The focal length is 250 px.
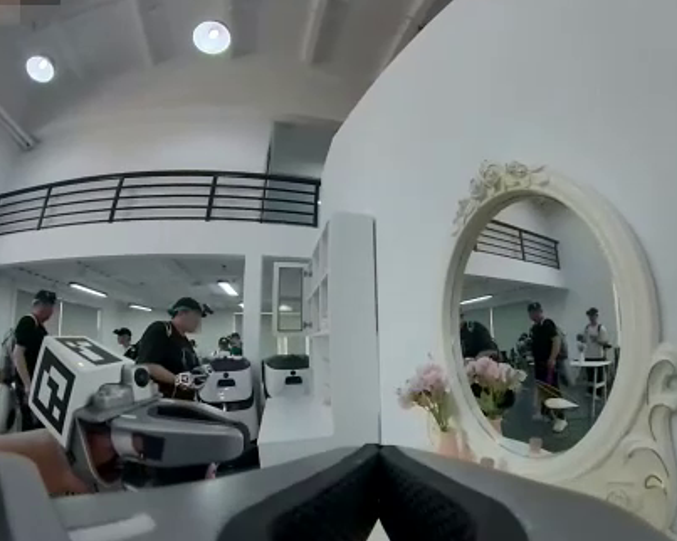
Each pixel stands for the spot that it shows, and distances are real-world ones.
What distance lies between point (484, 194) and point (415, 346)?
0.536 metres

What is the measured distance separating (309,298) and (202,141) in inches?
147.36

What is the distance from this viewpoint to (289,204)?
3.900 meters

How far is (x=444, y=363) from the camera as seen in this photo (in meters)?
0.613

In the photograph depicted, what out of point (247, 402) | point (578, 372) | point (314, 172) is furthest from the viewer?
point (314, 172)

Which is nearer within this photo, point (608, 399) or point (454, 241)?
point (608, 399)

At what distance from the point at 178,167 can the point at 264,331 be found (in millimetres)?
2960

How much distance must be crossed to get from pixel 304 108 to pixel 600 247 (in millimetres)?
5043

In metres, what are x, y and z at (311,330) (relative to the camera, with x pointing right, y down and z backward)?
(-0.217, 0.459, -1.953)

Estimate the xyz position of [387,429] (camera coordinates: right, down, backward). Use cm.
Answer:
(21.0, 72.6, -100.0)

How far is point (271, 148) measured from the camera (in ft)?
14.228

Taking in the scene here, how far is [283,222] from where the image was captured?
3.761 m

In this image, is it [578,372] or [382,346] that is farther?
[382,346]

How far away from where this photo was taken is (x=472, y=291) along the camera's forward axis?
24.35 inches

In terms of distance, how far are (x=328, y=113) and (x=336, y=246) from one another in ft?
13.300

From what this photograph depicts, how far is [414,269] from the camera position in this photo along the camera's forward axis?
2.887ft

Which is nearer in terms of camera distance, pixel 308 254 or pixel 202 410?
pixel 202 410

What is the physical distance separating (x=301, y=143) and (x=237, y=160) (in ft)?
3.795

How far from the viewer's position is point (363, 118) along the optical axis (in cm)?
178.5

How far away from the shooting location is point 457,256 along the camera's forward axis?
2.092 ft

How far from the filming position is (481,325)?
583 millimetres

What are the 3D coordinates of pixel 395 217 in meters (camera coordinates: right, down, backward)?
(0.239, -0.231, -1.080)

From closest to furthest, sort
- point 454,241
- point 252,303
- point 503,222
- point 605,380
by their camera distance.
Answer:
point 605,380 < point 503,222 < point 454,241 < point 252,303
